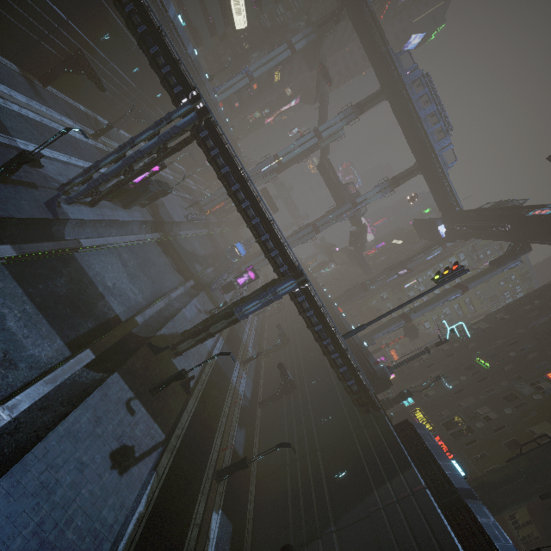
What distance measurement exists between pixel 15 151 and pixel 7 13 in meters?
11.0

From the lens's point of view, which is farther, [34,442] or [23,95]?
[23,95]

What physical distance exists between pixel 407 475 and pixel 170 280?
2674 cm

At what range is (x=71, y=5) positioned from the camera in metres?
21.3

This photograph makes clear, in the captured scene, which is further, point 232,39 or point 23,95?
point 232,39

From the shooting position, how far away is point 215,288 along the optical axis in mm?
37125

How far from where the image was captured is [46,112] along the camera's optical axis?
77.3ft

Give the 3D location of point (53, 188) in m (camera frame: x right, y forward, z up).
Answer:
(-15.39, 19.12, 6.01)

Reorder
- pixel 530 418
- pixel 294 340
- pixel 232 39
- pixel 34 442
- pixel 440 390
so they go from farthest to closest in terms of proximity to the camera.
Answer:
pixel 232 39, pixel 294 340, pixel 440 390, pixel 530 418, pixel 34 442

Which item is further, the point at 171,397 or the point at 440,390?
the point at 440,390

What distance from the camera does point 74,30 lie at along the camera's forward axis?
2292cm

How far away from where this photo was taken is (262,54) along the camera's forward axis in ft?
201

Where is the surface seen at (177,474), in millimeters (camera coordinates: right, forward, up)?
(-5614, 15828, -11451)

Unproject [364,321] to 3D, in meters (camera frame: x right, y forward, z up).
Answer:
(23.97, 74.12, -12.39)

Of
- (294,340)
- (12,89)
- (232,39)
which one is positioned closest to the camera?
(12,89)

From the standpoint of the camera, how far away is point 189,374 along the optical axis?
73.2 feet

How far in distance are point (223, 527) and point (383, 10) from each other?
100 metres

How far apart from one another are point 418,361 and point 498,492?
2289 centimetres

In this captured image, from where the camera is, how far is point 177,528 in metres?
14.0

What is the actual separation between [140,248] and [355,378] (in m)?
23.8

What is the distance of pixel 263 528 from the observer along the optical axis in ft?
62.2

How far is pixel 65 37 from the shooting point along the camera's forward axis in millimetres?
23000

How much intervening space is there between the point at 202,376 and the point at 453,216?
5183 centimetres
